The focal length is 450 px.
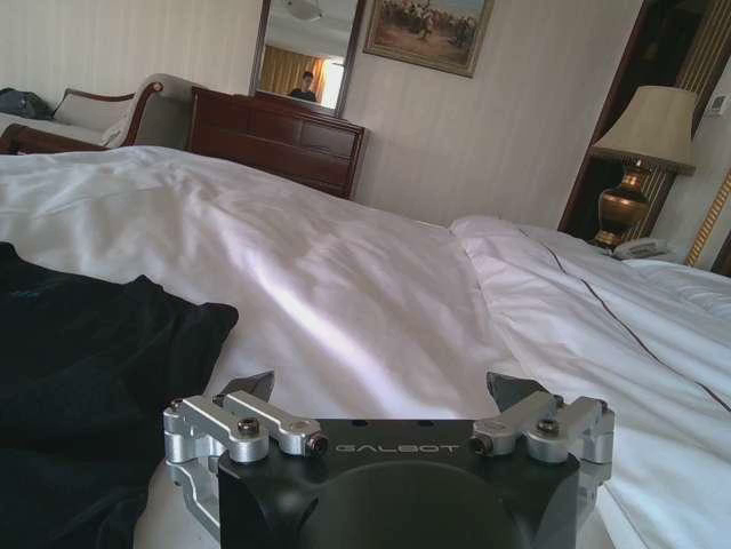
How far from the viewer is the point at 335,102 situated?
322.8cm

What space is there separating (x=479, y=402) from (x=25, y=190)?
76.9cm

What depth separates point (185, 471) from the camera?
15.5cm

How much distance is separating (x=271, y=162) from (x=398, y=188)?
98.0 centimetres

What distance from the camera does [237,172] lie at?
137.8 centimetres

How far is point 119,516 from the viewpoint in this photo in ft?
0.775

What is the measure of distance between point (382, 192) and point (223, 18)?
5.502 feet

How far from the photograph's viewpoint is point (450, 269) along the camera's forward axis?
94.8 centimetres

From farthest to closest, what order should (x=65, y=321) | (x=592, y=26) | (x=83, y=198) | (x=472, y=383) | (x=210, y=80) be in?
1. (x=210, y=80)
2. (x=592, y=26)
3. (x=83, y=198)
4. (x=472, y=383)
5. (x=65, y=321)

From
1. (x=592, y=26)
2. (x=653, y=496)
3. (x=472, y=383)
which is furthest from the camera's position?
(x=592, y=26)

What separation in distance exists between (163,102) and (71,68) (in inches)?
47.82

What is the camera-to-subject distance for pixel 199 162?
1.370 m

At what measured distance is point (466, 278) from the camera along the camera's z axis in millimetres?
914

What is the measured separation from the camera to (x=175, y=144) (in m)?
3.137

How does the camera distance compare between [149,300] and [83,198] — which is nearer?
[149,300]

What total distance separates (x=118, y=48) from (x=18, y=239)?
3.500 m

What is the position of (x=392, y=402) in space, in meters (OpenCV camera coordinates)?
(0.029, 0.113, 0.405)

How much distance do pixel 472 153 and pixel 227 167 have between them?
2322 mm

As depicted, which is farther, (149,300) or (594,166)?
(594,166)

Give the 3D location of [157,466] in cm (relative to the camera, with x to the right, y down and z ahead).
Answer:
(-12.7, 11.8, 27.8)

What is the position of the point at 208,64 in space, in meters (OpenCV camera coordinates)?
(-1.118, -1.565, 3.264)

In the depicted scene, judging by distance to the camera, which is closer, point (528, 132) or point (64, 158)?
point (64, 158)

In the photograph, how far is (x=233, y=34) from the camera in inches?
125.68
